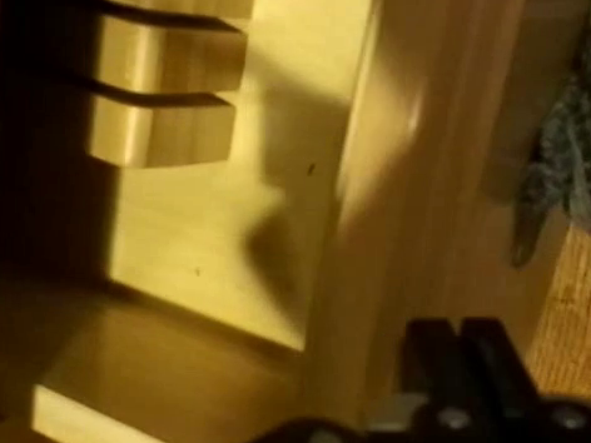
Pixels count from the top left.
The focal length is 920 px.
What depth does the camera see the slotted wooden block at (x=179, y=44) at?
0.259 m.
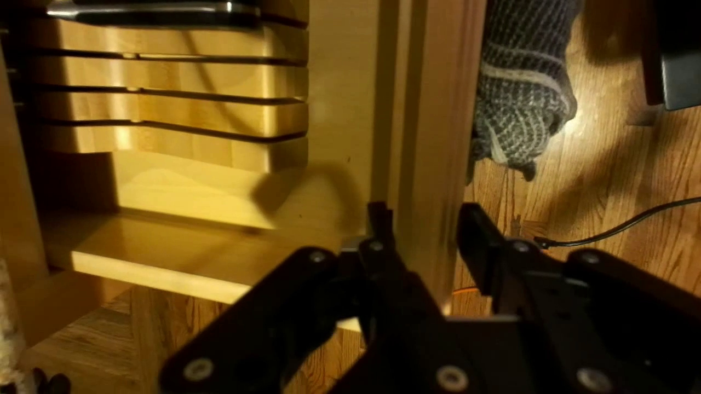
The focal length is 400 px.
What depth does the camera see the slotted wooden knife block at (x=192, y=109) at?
0.262 m.
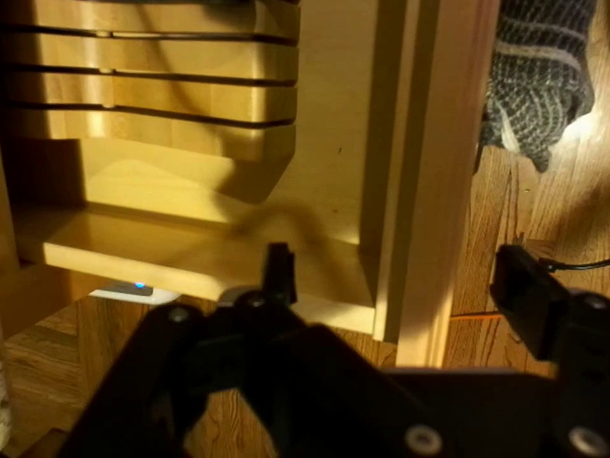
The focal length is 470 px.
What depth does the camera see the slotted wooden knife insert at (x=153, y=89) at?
0.289 m.
